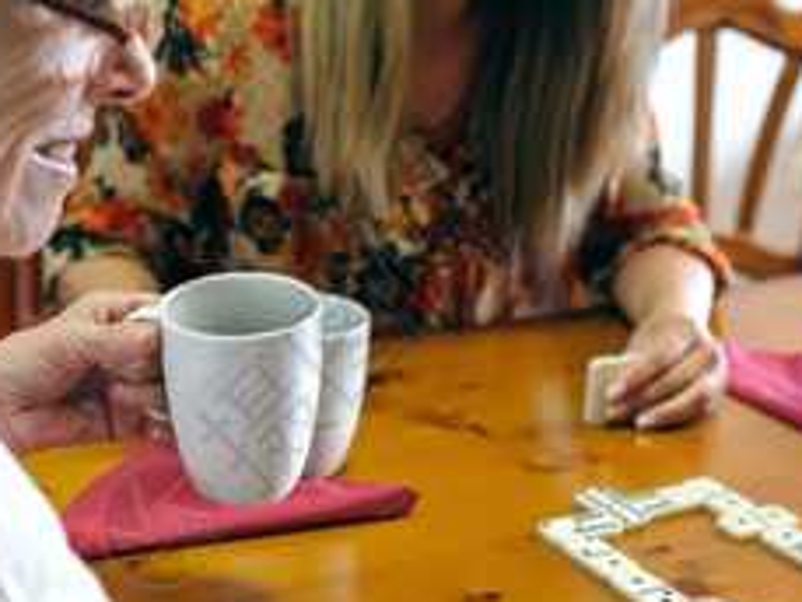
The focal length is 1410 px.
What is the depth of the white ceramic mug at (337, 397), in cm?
112.9
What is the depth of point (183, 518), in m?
1.142
